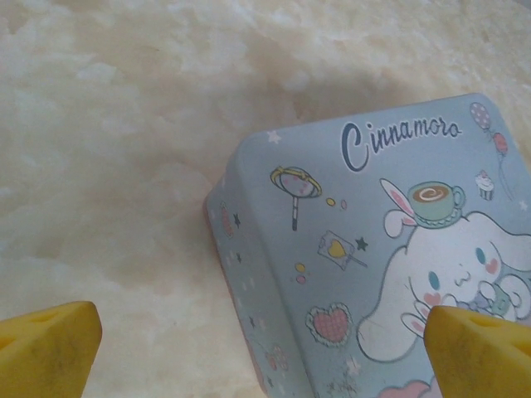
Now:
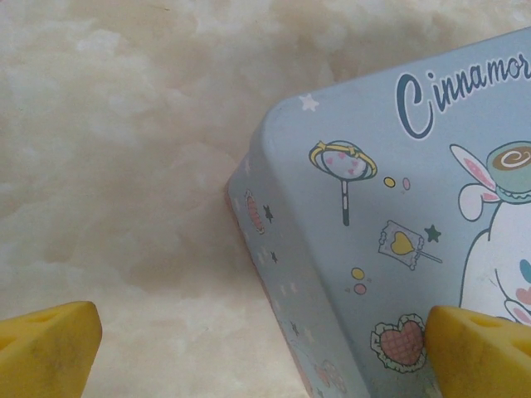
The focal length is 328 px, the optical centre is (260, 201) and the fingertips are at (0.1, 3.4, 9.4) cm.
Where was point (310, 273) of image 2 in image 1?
[263, 267]
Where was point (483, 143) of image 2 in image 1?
[406, 179]
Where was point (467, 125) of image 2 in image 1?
[395, 165]
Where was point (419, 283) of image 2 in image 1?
[348, 281]
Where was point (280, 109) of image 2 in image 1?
[251, 140]
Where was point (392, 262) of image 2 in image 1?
[328, 262]
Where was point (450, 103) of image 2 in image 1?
[382, 147]
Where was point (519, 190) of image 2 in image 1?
[432, 218]
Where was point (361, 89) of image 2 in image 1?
[315, 131]
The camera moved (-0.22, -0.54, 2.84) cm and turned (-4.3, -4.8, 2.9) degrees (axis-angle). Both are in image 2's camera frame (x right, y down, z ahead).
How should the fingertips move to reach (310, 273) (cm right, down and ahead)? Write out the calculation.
Same point in image 1: (263, 267)
Lens distortion: small
Corrected for the turn = (263, 267) rotated by (4.3, 4.8, -2.9) degrees = (293, 241)
Shift in y = 241 − 273 = -32 px
Pixels from centre = 241 − 201 = 40 px
Depth = (focal length × move down − pixels from centre × move ahead) / shift = (328 × (-0.54) − 40 × 2.84) / (-32) = (-177.12 − 113.6) / (-32) = -290.72 / (-32) = 9.1 cm
Right of the camera = (x − centre x) × depth / focal length = (310 − 260) × 9.1 / 328 = 1.4 cm
Down from the camera = (y − centre y) × depth / focal length = (273 − 201) × 9.1 / 328 = 2.0 cm
Offset = (right, down, depth) − fingertips = (1.4, 2.0, 9.1) − (0.1, 3.4, 9.4) = (1.3, -1.4, -0.3) cm
Between the fingers? maybe
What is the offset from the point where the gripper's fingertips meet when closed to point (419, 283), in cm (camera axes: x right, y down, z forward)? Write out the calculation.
Same point in image 1: (348, 281)
Lens distortion: small
Corrected for the turn = (348, 281) rotated by (4.3, 4.8, -2.9) degrees = (380, 252)
Shift in x = 380 − 419 = -39 px
Pixels from centre = 380 − 260 = 120 px
Depth = (focal length × move right − pixels from centre × move ahead) / shift = (328 × (-0.22) − 120 × 2.84) / (-39) = (-72.16 − 340.8) / (-39) = -412.96 / (-39) = 10.6 cm
Right of the camera = (x − centre x) × depth / focal length = (419 − 260) × 10.6 / 328 = 5.1 cm
Down from the camera = (y − centre y) × depth / focal length = (283 − 201) × 10.6 / 328 = 2.6 cm
Offset = (right, down, depth) − fingertips = (5.1, 2.6, 10.6) − (0.1, 3.4, 9.4) = (5.0, -0.8, 1.2) cm
Between the fingers? no
